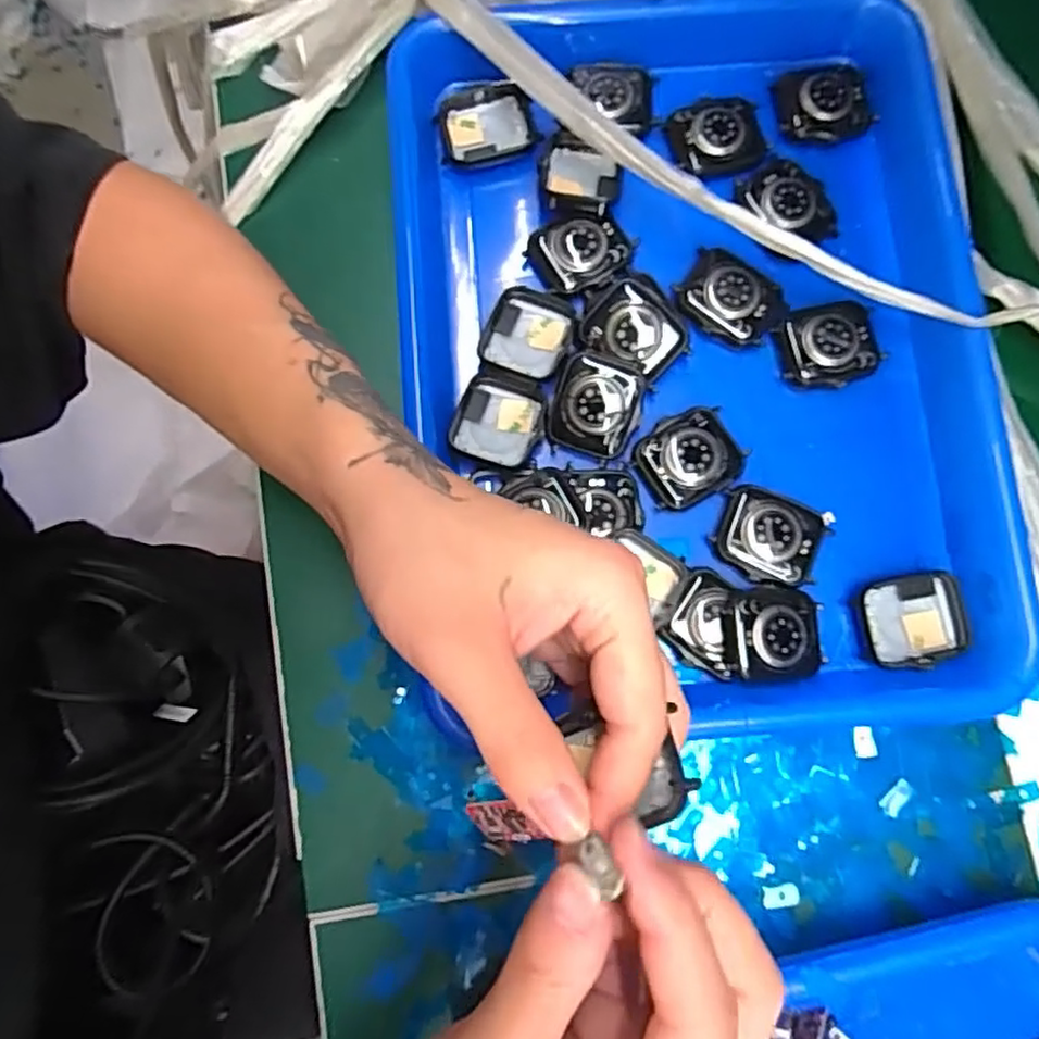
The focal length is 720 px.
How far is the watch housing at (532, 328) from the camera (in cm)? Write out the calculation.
Edges: (488, 318), (569, 346)
True size: about 3.9 cm
Size in the image = sqrt((569 - 488)^2 + (346 - 318)^2) = 86 px
Distance from the camera = focal length * true size / size in the image = 720 * 3.9 / 86 = 32.7 cm
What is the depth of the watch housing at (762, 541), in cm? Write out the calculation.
Edges: (719, 521), (816, 556)
True size: about 4.4 cm
Size in the image = sqrt((816 - 719)^2 + (556 - 521)^2) = 103 px
Distance from the camera = focal length * true size / size in the image = 720 * 4.4 / 103 = 30.8 cm
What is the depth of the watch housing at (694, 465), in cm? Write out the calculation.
Edges: (645, 483), (728, 432)
True size: about 4.3 cm
Size in the image = sqrt((728 - 645)^2 + (483 - 432)^2) = 97 px
Distance from the camera = focal length * true size / size in the image = 720 * 4.3 / 97 = 31.9 cm
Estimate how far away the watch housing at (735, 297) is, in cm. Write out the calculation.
Edges: (687, 274), (773, 328)
True size: about 4.7 cm
Size in the image = sqrt((773 - 687)^2 + (328 - 274)^2) = 102 px
Distance from the camera = focal length * true size / size in the image = 720 * 4.7 / 102 = 33.2 cm
